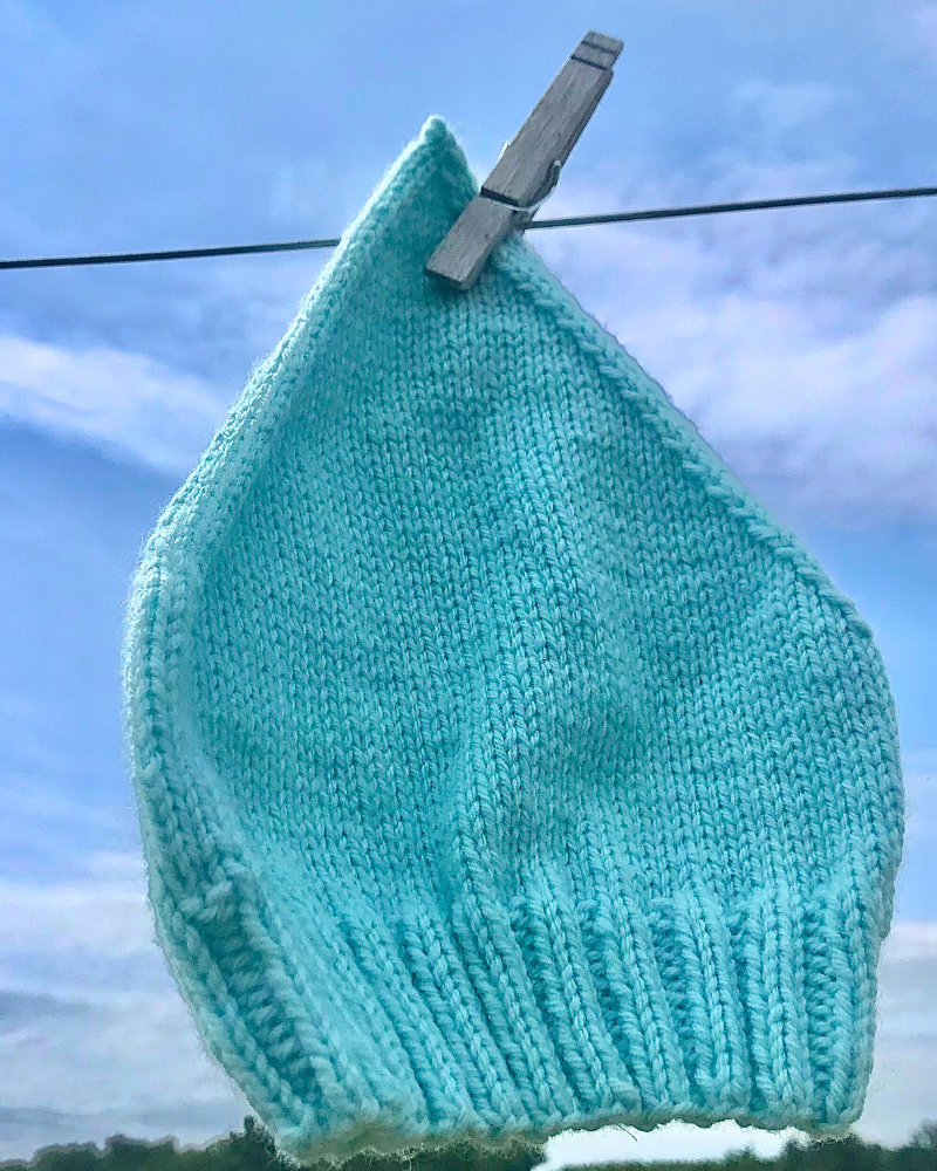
Measured from the camera, the wooden clothespin @ 527,164 is 52.0 cm away.
From where the picture was taken, pixel 677,822 is about 48.6 cm away.
The camera's distance to pixel 805,686 comes out to 48.9 cm.
The camera sees pixel 581,999 at a depth of 46.7 cm.
From the viewpoint of this photo, the knitted hat @ 503,728 is 48.4 cm away.
Taking depth into account, the wooden clothespin @ 527,164 and the knitted hat @ 503,728 are 14.5 cm apart.
